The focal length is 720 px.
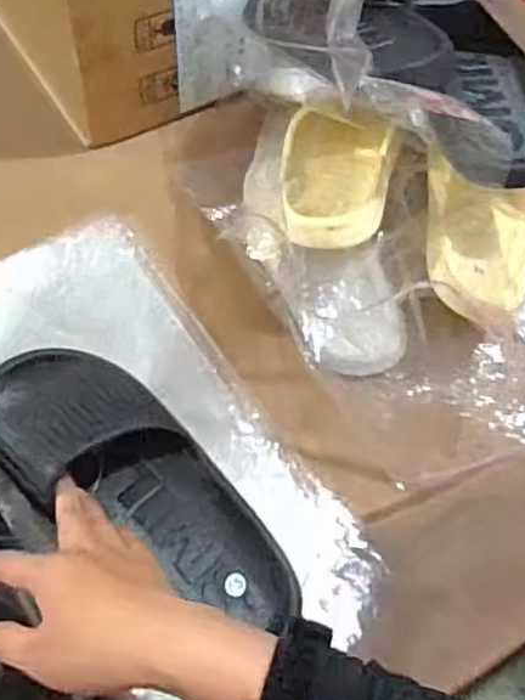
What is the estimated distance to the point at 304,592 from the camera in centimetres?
50.2

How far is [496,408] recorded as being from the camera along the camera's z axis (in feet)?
1.902

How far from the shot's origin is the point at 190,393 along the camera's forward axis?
0.563 metres

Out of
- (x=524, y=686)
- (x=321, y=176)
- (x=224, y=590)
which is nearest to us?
(x=224, y=590)

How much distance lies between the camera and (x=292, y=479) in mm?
531

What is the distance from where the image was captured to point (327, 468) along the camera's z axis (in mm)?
534

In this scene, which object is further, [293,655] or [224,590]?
[224,590]

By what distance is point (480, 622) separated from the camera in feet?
1.673

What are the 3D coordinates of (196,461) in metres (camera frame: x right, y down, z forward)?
(-0.047, 0.076, 0.521)

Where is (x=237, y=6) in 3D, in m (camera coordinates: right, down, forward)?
(-0.024, -0.327, 0.650)

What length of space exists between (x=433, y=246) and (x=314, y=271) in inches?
3.76

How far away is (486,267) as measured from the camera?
21.94 inches

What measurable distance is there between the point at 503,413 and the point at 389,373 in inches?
3.77

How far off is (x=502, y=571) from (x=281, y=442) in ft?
0.571

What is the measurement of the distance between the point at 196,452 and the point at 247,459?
0.130 feet

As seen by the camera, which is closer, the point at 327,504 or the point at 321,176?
the point at 327,504

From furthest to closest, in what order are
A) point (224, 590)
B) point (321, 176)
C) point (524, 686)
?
point (524, 686), point (321, 176), point (224, 590)

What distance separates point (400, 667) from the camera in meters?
0.494

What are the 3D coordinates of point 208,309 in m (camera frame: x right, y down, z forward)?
(-0.047, -0.037, 0.615)

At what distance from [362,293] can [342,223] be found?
7.9 cm

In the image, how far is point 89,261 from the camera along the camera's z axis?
2.010 ft

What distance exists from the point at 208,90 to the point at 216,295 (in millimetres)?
236

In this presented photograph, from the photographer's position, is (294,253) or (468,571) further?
(294,253)
